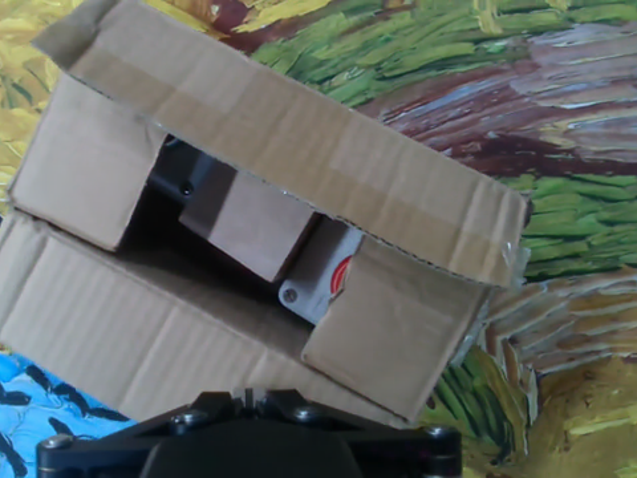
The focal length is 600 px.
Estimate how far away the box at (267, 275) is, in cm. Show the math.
Real size ≈ 20.6 cm
Edges: (27, 155), (443, 364)
Apparent size = √((443 − 27)² + (364 − 155)²) = 466 px
Depth = focal length × real size / apparent size = 600 × 20.6 / 466 = 26.5 cm
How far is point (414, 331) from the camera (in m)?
0.26
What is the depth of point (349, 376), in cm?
25.9
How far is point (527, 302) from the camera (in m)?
0.39
